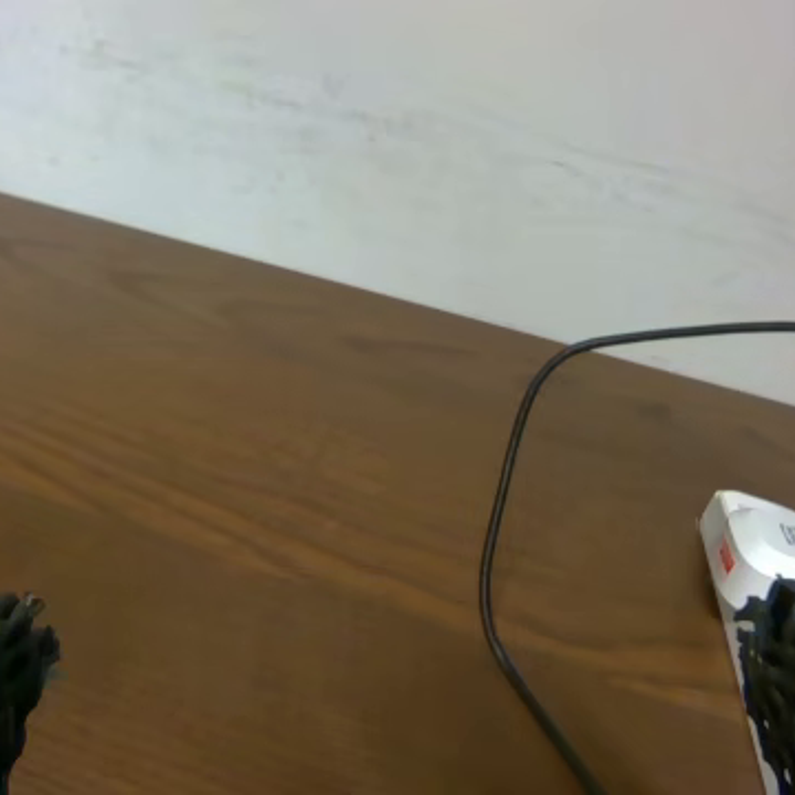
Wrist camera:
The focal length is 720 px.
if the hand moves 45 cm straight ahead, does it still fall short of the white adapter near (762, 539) No
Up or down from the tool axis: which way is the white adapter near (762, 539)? Down
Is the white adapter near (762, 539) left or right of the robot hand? right
